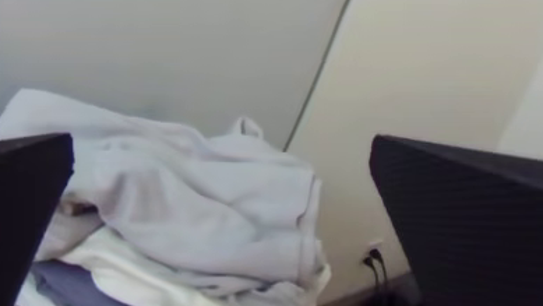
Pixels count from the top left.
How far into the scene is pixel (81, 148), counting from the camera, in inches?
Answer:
approx. 12.0 inches
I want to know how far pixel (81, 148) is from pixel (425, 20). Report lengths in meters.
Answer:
approx. 0.741 meters
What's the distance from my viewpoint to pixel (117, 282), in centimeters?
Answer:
approx. 29.5 centimeters
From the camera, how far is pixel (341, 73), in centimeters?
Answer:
approx. 82.2 centimeters
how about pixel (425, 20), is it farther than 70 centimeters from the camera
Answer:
yes
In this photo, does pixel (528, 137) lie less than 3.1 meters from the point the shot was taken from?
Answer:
yes
